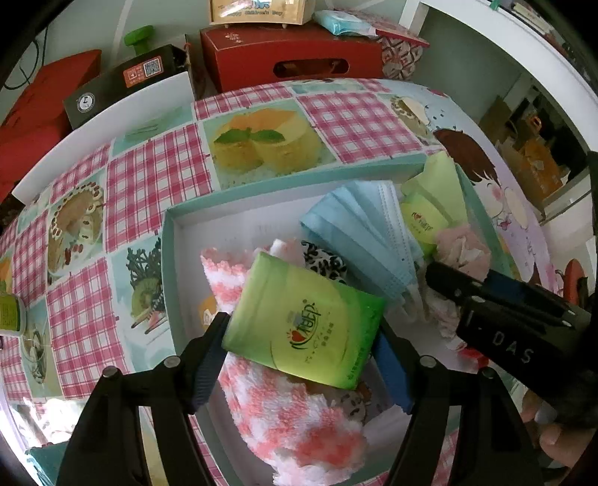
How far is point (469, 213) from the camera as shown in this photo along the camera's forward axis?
0.20m

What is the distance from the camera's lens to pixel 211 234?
0.17m

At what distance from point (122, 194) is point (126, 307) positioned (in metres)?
0.12

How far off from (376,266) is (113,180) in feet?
0.91

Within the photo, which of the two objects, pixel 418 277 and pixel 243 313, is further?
pixel 418 277

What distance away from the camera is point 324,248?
16.2 centimetres

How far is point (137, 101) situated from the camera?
0.21 metres

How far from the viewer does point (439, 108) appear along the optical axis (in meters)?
0.27

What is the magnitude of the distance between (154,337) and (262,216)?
13.3 cm

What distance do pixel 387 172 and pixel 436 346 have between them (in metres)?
0.16

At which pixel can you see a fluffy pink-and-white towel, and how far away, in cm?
(291,418), 8.4 cm

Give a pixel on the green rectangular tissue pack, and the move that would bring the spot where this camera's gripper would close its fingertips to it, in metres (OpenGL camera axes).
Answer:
(302, 321), offset (0.002, 0.008, 0.038)

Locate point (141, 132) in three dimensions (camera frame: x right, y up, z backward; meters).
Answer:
(-0.196, 0.156, -0.206)

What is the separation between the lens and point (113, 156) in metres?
0.19

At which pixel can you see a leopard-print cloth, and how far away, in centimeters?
[325, 261], 14.8 centimeters

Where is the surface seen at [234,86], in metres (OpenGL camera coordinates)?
(-0.101, 0.274, -0.283)

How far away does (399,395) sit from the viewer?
0.219ft

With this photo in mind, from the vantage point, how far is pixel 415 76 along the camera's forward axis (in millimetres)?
506

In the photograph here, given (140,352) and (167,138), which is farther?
(167,138)

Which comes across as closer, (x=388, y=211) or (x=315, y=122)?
(x=388, y=211)
